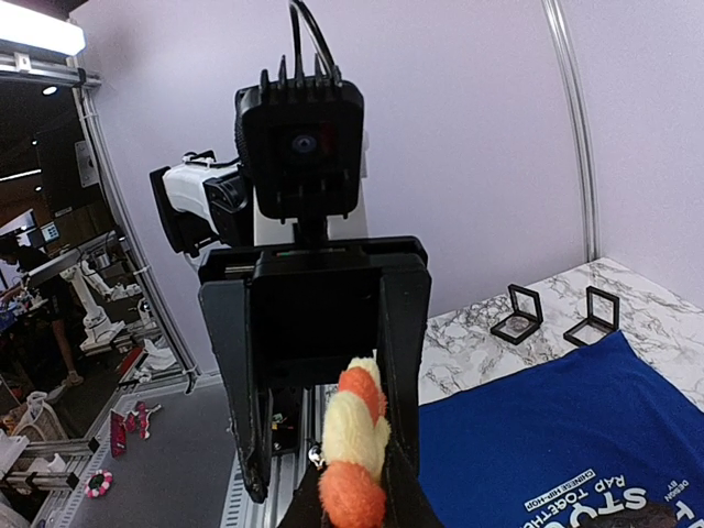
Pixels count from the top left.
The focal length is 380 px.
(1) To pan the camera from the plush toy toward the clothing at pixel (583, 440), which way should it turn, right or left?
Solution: right
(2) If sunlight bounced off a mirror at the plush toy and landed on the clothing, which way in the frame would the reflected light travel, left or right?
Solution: right
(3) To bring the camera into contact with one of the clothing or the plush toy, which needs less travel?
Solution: the plush toy
